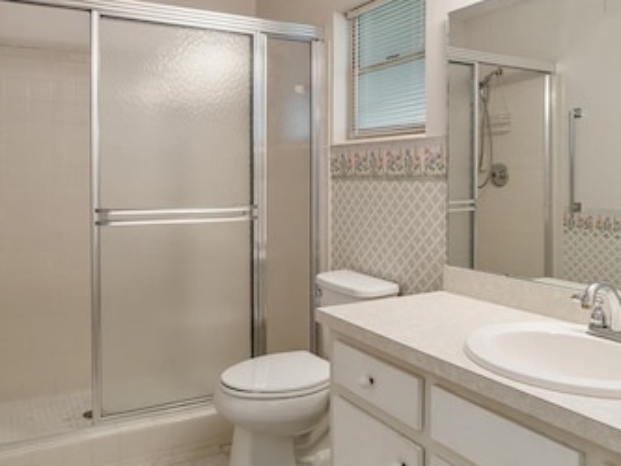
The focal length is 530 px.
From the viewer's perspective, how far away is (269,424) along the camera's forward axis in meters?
2.02

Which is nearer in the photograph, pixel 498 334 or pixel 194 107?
pixel 498 334

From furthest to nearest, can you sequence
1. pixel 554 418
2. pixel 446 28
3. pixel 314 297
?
pixel 314 297
pixel 446 28
pixel 554 418

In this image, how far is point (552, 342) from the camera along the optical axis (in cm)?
150

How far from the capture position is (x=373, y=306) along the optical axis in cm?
176

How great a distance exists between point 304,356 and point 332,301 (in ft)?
0.93

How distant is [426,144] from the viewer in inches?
84.5

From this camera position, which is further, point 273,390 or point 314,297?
point 314,297

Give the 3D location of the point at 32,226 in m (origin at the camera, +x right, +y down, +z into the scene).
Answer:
(-1.49, -0.04, 2.77)

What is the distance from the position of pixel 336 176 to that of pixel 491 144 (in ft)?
3.09

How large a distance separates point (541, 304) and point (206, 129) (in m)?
1.58

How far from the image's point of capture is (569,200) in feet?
5.45

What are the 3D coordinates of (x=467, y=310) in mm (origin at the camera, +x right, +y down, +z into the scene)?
(496, 238, 1784)

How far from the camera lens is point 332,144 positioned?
270cm

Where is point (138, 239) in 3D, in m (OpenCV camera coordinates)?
(-0.78, 0.02, 2.37)

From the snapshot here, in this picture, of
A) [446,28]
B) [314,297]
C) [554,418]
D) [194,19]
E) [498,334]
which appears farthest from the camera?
[314,297]

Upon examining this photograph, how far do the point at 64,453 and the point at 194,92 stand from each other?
1.65 metres

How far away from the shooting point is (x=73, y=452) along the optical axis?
7.45ft

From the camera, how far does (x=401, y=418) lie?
145 centimetres

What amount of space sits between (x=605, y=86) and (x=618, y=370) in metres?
0.76

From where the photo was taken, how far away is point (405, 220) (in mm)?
2270

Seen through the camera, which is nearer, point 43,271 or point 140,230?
point 140,230

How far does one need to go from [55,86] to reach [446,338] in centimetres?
237
